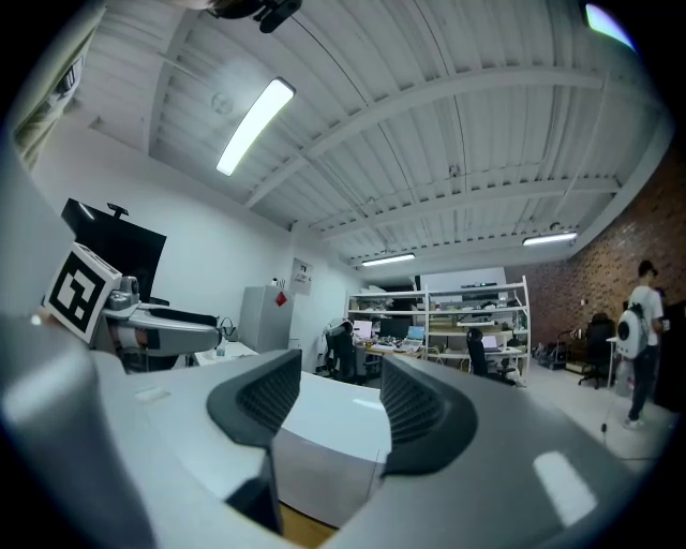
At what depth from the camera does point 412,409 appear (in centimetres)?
6.9
